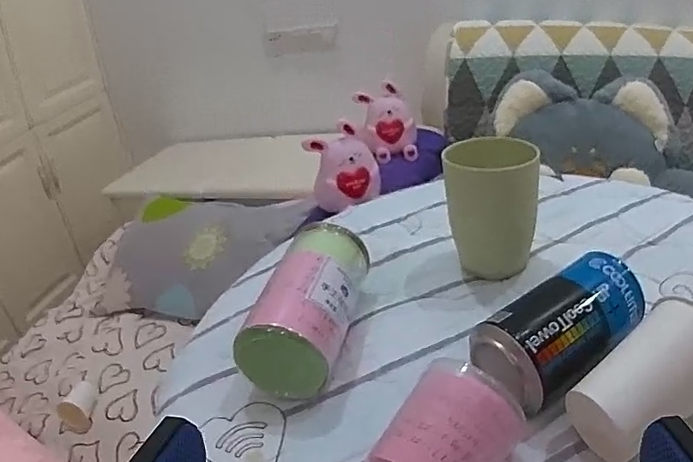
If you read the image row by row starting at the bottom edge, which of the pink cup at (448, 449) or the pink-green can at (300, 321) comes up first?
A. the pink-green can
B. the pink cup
B. the pink cup
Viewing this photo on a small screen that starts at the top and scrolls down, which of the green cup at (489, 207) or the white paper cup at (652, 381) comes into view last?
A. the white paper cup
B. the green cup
A. the white paper cup
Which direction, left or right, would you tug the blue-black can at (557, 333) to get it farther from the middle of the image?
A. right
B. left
A. right
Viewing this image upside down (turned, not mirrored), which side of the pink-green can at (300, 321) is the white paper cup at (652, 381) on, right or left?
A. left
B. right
A. left
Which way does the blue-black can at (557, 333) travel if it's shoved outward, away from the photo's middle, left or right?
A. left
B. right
B. right
